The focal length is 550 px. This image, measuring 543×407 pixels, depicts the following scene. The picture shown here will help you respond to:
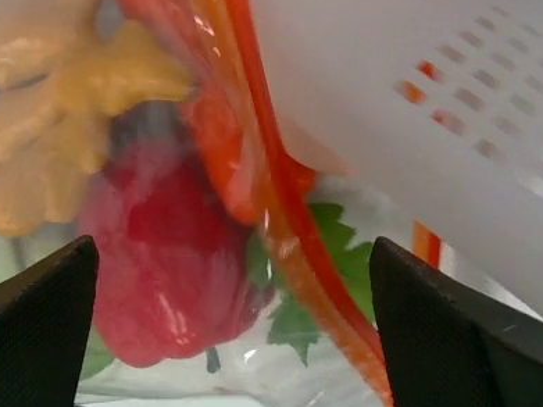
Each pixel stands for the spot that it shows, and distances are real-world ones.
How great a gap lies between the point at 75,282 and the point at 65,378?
0.069 feet

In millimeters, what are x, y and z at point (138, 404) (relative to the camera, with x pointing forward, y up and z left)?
(361, -133, 89)

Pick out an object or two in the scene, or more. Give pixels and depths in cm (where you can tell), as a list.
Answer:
- red pepper [164,247]: 21.2 cm
- zipper [254,146]

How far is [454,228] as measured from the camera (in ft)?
0.44

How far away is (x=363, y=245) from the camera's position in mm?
252

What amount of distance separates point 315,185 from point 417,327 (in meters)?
0.14

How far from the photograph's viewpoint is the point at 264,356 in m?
0.28

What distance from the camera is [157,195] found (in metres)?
0.21

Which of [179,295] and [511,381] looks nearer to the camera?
[511,381]

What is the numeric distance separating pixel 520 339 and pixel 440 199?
0.190 ft

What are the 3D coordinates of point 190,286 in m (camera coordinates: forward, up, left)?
(0.217, -0.032, 0.032)

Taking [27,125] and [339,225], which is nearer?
[27,125]

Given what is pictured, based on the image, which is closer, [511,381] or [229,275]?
[511,381]

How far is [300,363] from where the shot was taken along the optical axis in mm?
280

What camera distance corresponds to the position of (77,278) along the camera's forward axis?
0.12 meters

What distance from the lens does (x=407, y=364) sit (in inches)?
4.67

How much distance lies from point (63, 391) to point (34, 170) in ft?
0.42

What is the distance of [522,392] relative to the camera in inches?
2.94
